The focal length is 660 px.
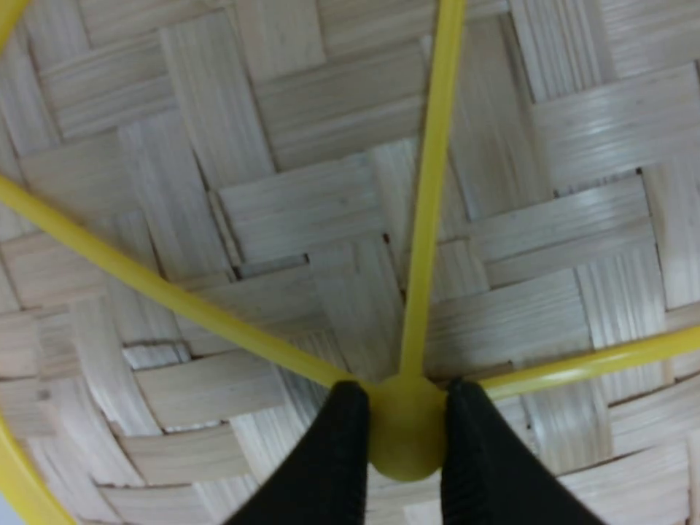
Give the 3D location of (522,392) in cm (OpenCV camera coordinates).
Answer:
(3.2, 2.4, 12.2)

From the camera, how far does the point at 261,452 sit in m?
0.132

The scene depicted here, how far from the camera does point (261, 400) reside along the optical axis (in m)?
0.131

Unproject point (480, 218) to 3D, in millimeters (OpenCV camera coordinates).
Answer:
(24, -8, 119)

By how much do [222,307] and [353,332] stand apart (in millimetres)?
26

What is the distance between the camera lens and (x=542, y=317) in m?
0.121

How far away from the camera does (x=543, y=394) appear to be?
0.121 m

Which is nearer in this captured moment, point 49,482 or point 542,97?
point 542,97

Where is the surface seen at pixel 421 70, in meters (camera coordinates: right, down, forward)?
(0.012, -0.033, 0.114)

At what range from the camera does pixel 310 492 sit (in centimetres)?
8.1

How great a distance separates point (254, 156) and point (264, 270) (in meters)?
0.021

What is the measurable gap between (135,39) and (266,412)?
0.239 ft

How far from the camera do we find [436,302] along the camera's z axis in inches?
4.92

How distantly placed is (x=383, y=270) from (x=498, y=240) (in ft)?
0.072

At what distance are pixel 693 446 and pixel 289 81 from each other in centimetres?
10.1

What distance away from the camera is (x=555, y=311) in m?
0.120

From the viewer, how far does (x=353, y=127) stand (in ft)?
0.382

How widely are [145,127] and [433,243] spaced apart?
5.6 cm

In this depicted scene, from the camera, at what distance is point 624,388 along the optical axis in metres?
0.119
